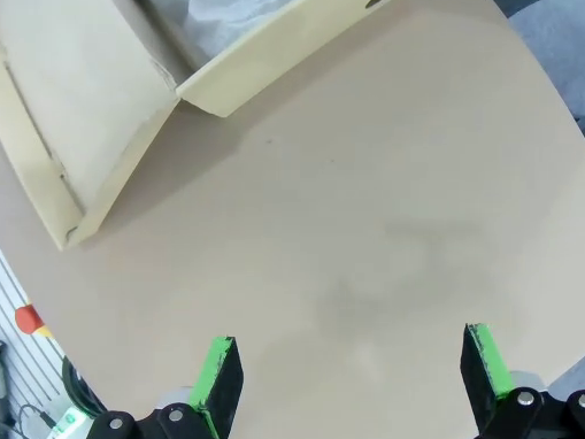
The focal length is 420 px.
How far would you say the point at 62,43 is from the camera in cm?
30.1

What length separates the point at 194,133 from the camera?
1.237ft

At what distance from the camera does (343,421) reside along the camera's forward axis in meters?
0.395

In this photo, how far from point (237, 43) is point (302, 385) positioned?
317 mm

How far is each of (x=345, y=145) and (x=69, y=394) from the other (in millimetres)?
527

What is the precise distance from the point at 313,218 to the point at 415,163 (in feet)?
0.343

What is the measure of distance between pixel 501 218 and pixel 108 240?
1.268 feet

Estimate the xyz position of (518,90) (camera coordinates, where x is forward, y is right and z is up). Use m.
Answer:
(0.338, 0.212, 0.121)

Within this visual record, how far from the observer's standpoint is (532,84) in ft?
1.102

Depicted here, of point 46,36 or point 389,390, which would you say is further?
point 389,390

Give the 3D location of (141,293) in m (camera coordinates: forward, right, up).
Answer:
(0.402, -0.154, -0.075)

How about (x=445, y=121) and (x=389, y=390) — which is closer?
(x=445, y=121)

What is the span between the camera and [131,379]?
417 mm

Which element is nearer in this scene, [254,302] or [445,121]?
[445,121]

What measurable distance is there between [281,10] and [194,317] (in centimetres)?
29.2

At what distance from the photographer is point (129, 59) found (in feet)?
0.853

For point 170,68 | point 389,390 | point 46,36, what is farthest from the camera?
point 389,390

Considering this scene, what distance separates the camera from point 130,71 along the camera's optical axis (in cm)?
26.4

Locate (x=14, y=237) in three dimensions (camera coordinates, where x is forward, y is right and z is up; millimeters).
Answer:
(416, -329, -23)

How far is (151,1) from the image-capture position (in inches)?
13.98

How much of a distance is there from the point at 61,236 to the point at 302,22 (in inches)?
11.68

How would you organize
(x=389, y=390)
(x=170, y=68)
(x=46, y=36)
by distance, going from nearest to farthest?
1. (x=170, y=68)
2. (x=46, y=36)
3. (x=389, y=390)

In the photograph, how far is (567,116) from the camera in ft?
1.099
